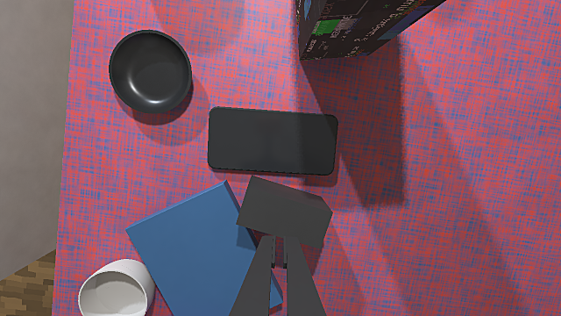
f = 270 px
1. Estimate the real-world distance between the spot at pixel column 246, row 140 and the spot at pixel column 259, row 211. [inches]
3.3 inches
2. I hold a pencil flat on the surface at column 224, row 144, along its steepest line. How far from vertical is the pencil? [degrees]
90°
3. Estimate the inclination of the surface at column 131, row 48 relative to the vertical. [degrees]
46°
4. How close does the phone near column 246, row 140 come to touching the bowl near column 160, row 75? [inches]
1.1 inches
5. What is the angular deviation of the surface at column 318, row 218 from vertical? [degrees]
90°
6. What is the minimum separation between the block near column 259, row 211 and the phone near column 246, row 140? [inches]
0.2 inches
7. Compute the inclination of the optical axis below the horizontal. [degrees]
83°
